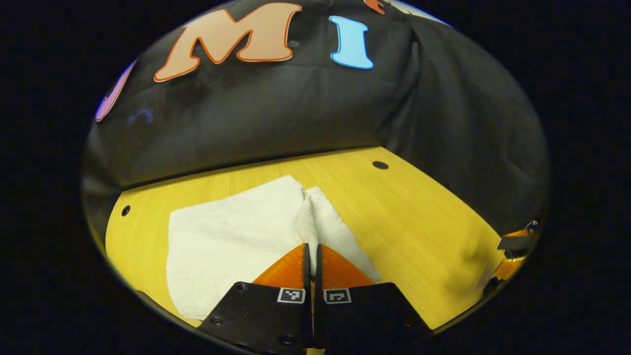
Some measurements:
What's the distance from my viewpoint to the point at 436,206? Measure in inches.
12.4
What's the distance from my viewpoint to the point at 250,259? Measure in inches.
6.9
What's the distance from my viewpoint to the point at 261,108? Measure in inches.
13.2
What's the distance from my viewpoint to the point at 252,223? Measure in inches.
9.1
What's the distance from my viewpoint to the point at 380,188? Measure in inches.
14.4
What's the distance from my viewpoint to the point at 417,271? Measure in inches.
7.1
